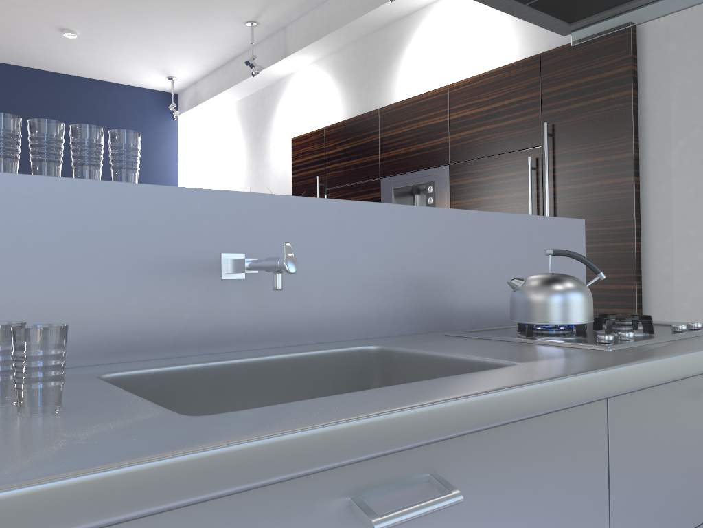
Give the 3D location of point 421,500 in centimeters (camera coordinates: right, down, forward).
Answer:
(10, 32, 83)

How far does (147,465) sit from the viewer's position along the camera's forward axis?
0.62m

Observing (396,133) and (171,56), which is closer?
(396,133)

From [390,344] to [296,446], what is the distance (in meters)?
0.89

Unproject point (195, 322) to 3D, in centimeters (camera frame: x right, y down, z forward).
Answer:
(-36, 14, 142)

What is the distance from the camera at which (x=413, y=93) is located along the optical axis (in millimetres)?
4941

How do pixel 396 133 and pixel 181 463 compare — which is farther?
pixel 396 133

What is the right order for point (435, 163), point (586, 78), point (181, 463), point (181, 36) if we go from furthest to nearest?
point (181, 36) > point (435, 163) > point (586, 78) > point (181, 463)

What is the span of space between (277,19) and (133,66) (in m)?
2.17

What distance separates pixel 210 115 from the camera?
26.1ft

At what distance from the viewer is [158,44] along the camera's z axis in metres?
6.33

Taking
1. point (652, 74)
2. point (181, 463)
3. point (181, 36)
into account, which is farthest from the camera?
point (181, 36)

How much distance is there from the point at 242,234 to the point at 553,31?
1.61m

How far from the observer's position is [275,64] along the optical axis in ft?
20.0

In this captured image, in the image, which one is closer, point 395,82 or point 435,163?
point 435,163

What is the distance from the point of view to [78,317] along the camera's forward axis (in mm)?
1262

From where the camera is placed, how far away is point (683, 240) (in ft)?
10.8

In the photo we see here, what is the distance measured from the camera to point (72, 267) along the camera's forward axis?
1.26 metres

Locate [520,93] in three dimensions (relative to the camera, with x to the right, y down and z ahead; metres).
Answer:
(1.12, -1.13, 4.04)

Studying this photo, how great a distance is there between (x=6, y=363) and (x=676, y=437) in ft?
4.42

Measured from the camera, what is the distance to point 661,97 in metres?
3.38

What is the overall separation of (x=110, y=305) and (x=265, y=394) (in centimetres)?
40

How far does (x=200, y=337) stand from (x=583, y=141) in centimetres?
300
